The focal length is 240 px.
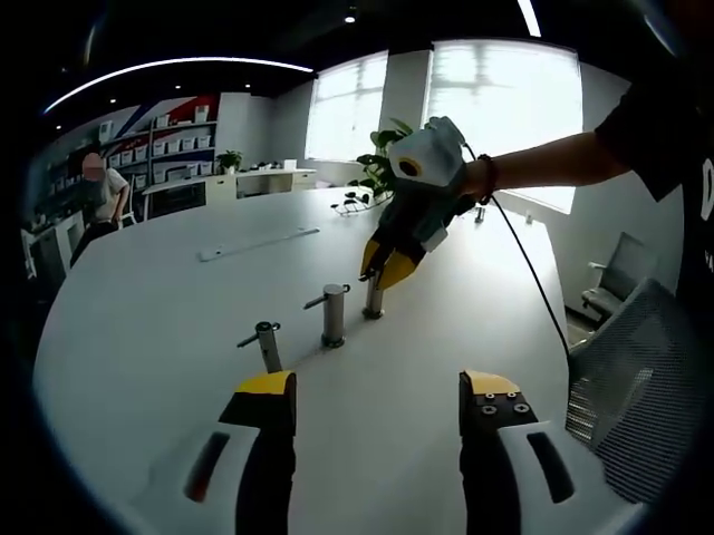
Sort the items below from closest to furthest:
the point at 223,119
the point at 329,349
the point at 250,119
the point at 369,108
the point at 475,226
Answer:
the point at 329,349, the point at 475,226, the point at 369,108, the point at 223,119, the point at 250,119

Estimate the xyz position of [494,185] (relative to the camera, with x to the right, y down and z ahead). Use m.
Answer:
(0.155, -0.110, 0.258)

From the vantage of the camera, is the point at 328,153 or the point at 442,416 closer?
the point at 442,416

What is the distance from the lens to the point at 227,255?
0.39 metres

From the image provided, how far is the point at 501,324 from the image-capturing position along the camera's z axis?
0.30 meters

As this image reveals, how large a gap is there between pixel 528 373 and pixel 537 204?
2270 mm

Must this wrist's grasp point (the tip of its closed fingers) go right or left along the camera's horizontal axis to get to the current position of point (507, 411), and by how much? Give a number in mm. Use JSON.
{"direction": "right", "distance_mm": 47}

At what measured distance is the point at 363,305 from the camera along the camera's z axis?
12.09 inches

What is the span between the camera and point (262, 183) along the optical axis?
11.787 feet

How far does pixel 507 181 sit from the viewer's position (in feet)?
0.81

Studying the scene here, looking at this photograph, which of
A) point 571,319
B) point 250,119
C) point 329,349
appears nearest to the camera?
point 329,349

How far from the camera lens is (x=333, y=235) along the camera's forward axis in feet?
1.78

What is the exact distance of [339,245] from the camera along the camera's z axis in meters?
0.49

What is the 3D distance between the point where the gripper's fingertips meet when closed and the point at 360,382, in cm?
9.3

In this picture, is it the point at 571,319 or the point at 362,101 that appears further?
the point at 362,101

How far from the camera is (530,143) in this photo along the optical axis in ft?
5.50

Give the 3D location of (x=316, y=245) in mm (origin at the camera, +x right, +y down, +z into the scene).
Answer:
(-117, -54, 478)

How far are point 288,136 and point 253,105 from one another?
1.43m

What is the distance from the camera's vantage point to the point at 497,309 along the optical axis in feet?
1.09

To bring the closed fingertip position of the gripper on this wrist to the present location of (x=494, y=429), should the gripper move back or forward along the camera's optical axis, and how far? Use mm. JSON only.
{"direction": "back", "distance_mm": 57}

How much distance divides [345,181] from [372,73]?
1821 millimetres

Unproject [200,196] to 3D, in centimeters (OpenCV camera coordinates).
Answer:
(-224.1, -97.7, 235.0)

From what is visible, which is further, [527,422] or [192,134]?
[192,134]

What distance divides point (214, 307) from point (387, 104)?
3.19m

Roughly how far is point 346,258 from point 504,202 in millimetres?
2204

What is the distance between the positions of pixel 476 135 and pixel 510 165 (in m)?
2.40

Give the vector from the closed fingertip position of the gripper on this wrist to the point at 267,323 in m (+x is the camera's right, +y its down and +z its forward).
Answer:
(-0.082, -0.020, 0.045)
